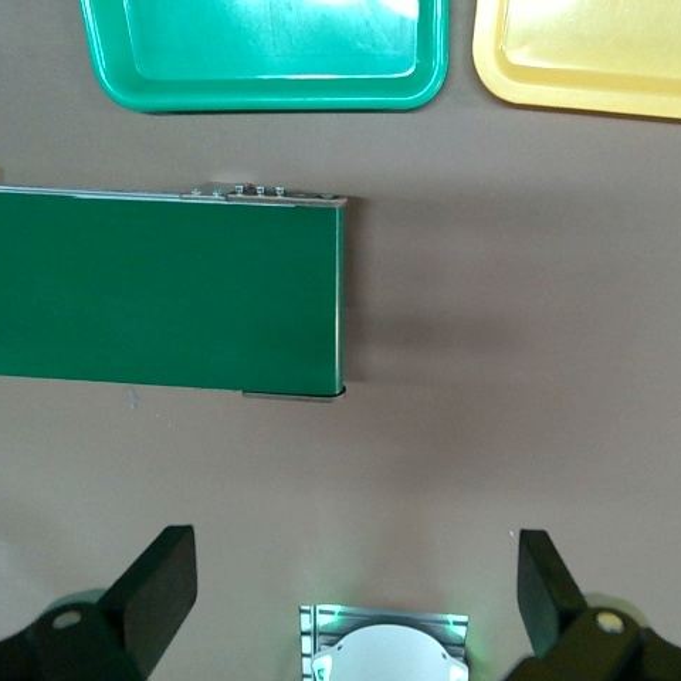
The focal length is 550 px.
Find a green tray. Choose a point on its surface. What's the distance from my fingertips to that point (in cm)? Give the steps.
Where the fingertips would meet: at (361, 542), depth ≈ 16.4 cm
Green tray: at (165, 56), depth ≈ 40.4 cm
Forward = object depth - fingertip depth = 40.4 - 16.4 = 24.0 cm
Right of the fingertips ≈ -16.2 cm
Down from the fingertips ≈ -27.3 cm
Distance = sqrt(forward^2 + right^2 + down^2) = sqrt(24.0^2 + (-16.2)^2 + (-27.3)^2) = 39.8 cm
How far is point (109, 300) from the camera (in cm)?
41.3
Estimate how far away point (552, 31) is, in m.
0.385
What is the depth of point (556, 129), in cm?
41.1
